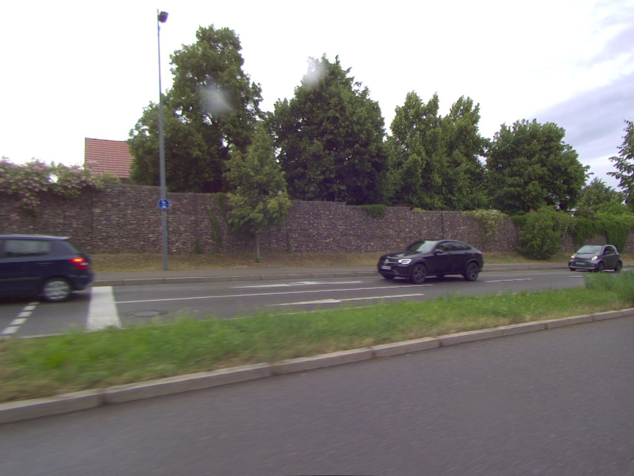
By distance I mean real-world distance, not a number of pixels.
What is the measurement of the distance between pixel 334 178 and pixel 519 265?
12.1 m

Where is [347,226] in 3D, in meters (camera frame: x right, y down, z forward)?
(1.85, -0.68, 23.50)

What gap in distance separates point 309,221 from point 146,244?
8.52 metres

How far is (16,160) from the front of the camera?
15.6 meters

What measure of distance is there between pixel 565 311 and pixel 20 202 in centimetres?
1862

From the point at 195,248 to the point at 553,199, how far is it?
34.9m

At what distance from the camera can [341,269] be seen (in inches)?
631

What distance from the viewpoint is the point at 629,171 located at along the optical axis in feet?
41.2

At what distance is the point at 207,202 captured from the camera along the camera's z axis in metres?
19.4

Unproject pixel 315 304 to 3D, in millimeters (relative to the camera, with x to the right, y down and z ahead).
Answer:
(-19, 1286, 7836)

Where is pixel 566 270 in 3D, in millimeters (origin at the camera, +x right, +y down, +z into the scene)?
(13240, 1634, 20076)

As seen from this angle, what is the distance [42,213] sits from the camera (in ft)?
53.4

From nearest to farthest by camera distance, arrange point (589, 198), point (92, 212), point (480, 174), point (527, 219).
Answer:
1. point (92, 212)
2. point (527, 219)
3. point (480, 174)
4. point (589, 198)

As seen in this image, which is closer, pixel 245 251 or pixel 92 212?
pixel 92 212

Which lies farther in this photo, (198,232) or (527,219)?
(527,219)

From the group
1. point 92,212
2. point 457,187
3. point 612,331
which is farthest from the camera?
point 457,187

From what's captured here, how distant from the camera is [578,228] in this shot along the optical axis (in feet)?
111

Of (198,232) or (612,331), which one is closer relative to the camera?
(612,331)

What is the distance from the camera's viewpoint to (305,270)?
50.0ft

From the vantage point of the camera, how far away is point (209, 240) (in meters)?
19.3

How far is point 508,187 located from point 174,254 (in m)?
28.8

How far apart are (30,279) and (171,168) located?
1488 cm

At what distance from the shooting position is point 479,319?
255 inches
